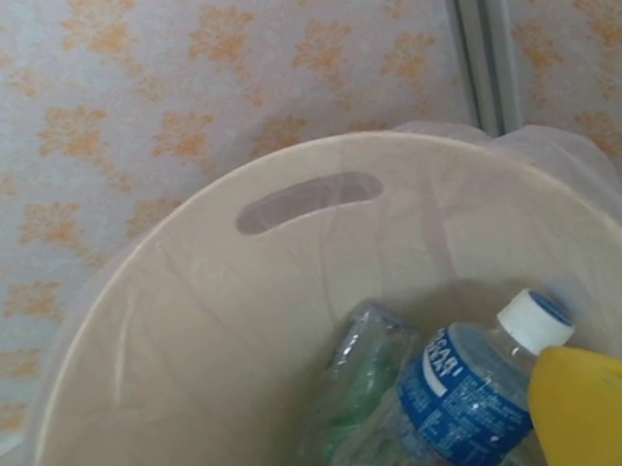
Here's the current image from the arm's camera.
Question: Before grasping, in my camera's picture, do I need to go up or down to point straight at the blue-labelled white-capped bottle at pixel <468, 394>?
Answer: Go down to aim at the blue-labelled white-capped bottle at pixel <468, 394>.

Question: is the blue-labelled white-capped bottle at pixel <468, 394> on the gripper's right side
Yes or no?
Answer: Yes.

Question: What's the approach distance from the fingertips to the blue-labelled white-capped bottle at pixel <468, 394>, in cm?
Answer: Roughly 12.0 centimetres.

